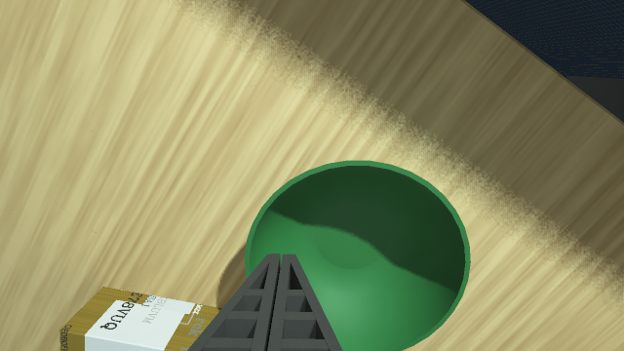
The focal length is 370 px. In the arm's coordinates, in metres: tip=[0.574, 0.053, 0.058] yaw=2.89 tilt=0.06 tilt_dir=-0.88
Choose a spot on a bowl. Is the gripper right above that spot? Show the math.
Bowl: at (369, 250)
Going straight down, the gripper lands at: (303, 181)
Gap right in the image ≈ 0.045 m
Gap up in the image ≈ -0.060 m
Image right, in the arm's axes = (cos(yaw), sin(yaw)) = (cos(2.89), sin(2.89)) = (-0.969, 0.249)
Image up, in the arm's axes = (-sin(yaw), cos(yaw)) = (-0.249, -0.969)
Move = gap right × image right + gap up × image up = 0.045 × (-0.969, 0.249) + (-0.060) × (-0.249, -0.969) = (-0.029, 0.069) m
Goal = tip + move = (0.574, 0.053) + (-0.029, 0.069) = (0.545, 0.122) m
Length of the move = √((-0.029)² + 0.069²) = 0.075 m
Lined up (within 0.02 m)? 0.075 ≥ 0.02, so no
